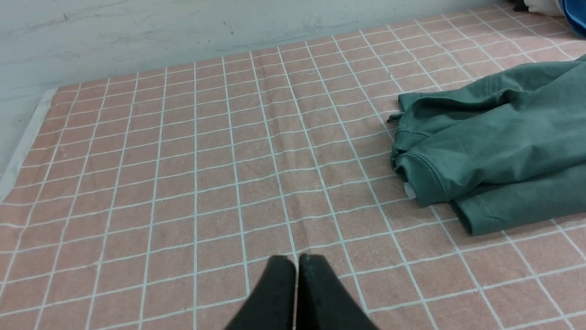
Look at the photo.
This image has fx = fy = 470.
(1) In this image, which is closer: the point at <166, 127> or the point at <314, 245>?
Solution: the point at <314, 245>
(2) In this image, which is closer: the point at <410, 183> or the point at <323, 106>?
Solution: the point at <410, 183>
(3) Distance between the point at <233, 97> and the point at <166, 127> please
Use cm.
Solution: roughly 10.8 centimeters
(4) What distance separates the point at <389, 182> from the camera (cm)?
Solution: roughly 50.1 centimeters
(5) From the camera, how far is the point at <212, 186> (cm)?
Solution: roughly 53.3 centimeters
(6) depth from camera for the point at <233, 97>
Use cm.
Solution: roughly 68.6 centimeters
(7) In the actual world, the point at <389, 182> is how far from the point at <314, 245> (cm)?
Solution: roughly 11.5 centimeters
